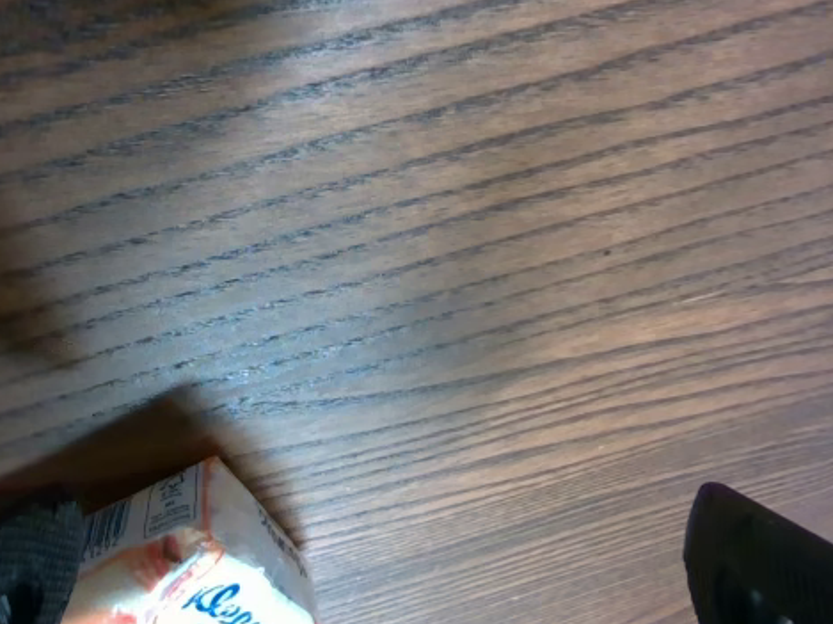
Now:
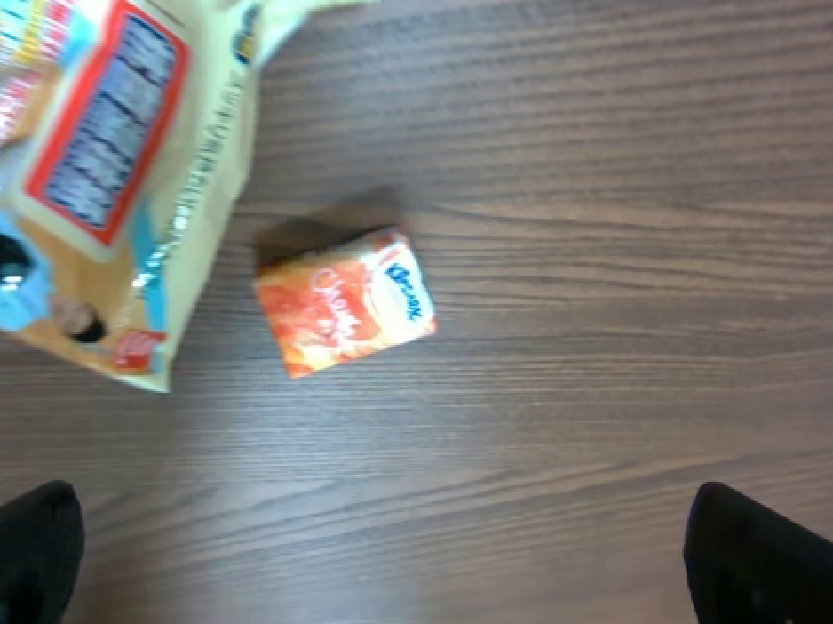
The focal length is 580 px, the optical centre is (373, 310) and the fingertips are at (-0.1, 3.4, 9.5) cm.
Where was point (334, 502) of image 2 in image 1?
out of view
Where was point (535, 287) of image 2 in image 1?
[501, 468]
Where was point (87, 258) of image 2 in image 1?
out of view
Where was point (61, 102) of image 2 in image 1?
out of view
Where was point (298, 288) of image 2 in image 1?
out of view
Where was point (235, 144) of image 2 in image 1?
out of view
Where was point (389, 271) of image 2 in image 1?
[193, 600]
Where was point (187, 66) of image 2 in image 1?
out of view
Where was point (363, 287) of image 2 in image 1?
out of view
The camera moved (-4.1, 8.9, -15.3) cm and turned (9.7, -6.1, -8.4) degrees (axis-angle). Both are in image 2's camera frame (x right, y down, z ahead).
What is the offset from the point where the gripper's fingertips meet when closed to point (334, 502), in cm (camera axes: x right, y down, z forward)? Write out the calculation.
Match in image 1: out of view, so can't triangulate
Depth by eye ~ 34.4 cm
Right of the camera = (x - centre x) * depth / focal length = (334 - 373) * 34.4 / 580 = -2.3 cm
Down from the camera = (y - centre y) * depth / focal length = (502 - 310) * 34.4 / 580 = 11.4 cm
From the fingertips = (right, down, depth) - fingertips = (-2.3, 11.4, 34.4) - (-0.1, 3.4, 9.5) = (-2.2, 8.0, 24.9) cm
Between the fingers? no
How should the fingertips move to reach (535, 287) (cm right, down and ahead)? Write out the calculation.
Match in image 1: (501, 468)
Lens distortion: small
Without the rotation = (501, 468) rotated by (-9.7, 6.1, 8.4) degrees = (544, 610)
Shift in y = 610 - 287 = 323 px
Pixels from centre = 610 - 310 = 300 px
Depth = (focal length * move down - pixels from centre * move ahead) / shift = (580 * 8.9 - 300 * (-15.3)) / 323 = (5162 - (-4590)) / 323 = 9752 / 323 = 30.2 cm
Right of the camera = (x - centre x) * depth / focal length = (535 - 373) * 30.2 / 580 = 8.4 cm
Down from the camera = (y - centre y) * depth / focal length = (287 - 310) * 30.2 / 580 = -1.2 cm
From the fingertips = (right, down, depth) - fingertips = (8.4, -1.2, 30.2) - (-0.1, 3.4, 9.5) = (8.5, -4.6, 20.7) cm
Between the fingers? no
